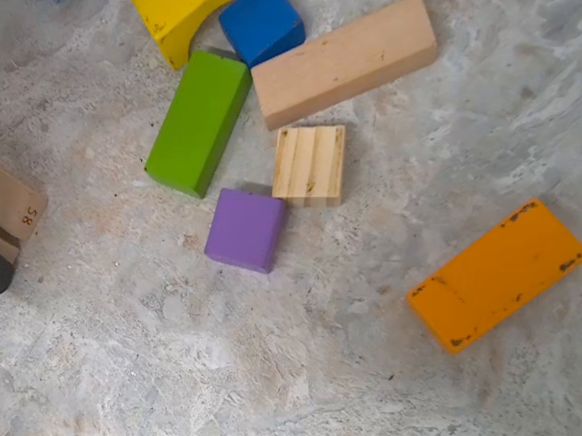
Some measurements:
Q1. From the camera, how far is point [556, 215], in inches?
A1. Around 9 inches.

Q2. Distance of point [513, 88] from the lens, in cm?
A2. Maybe 25 centimetres.

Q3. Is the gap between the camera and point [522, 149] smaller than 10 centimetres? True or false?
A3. false

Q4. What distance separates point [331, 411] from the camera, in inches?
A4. Roughly 9 inches from the viewpoint.

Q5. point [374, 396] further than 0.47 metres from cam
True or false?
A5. false

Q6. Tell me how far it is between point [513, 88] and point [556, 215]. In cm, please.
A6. 5 centimetres

